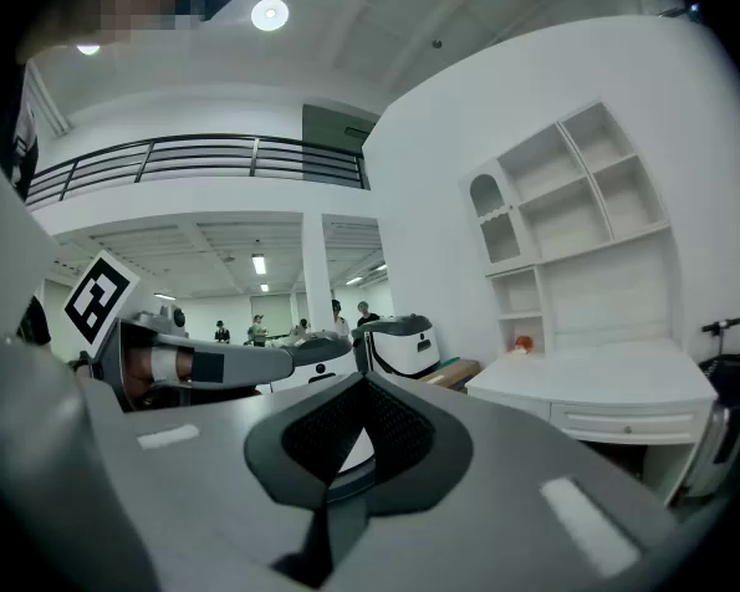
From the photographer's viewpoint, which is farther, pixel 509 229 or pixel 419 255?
pixel 419 255

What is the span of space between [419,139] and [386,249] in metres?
1.217

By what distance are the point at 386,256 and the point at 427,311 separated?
2.726ft

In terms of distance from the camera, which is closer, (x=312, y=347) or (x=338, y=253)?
(x=312, y=347)

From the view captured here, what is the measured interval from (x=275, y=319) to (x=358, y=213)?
410.3cm

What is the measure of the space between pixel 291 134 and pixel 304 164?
0.684 m

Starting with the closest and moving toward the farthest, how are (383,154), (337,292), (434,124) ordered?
(434,124)
(383,154)
(337,292)

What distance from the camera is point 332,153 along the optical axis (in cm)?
228.1

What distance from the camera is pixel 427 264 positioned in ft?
5.377

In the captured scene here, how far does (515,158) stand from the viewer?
0.744 meters

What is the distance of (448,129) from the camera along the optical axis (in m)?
1.173

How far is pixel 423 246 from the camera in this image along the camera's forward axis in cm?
165.4

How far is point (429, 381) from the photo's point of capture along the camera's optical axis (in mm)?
1087

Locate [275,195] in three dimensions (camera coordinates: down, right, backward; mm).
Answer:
(-1008, -965, -1648)

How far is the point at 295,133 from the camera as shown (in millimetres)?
2095

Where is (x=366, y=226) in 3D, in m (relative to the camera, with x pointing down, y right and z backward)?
(-1.125, -0.061, -2.946)

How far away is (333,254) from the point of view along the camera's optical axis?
401.7 cm

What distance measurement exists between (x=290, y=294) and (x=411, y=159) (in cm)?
466.2

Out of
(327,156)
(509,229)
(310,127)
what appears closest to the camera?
(509,229)

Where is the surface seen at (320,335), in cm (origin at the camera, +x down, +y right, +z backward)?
(22.5, -28.3, -105.0)

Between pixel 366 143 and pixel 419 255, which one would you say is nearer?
pixel 419 255

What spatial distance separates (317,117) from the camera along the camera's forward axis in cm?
285.1

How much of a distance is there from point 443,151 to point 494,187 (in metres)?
0.768
